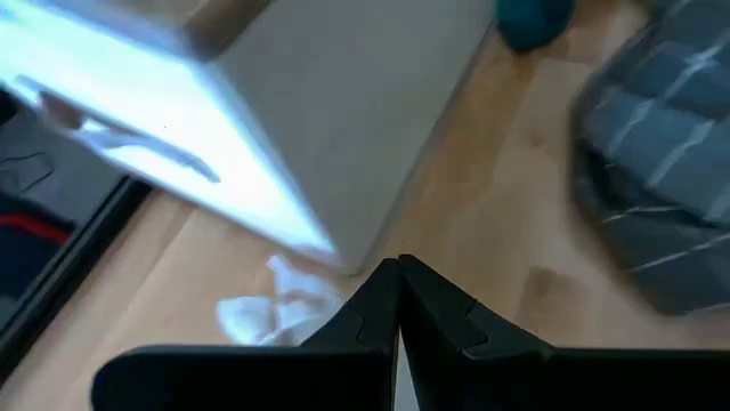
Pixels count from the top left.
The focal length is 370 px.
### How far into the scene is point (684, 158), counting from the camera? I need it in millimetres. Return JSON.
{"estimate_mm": 195}

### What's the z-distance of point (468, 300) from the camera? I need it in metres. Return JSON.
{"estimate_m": 0.075}

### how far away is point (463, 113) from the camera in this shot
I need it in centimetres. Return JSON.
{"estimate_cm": 30.0}

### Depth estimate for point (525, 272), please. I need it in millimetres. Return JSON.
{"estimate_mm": 235}

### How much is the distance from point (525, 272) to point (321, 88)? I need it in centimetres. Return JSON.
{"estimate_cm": 17.2}

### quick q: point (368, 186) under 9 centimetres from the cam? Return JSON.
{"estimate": false}

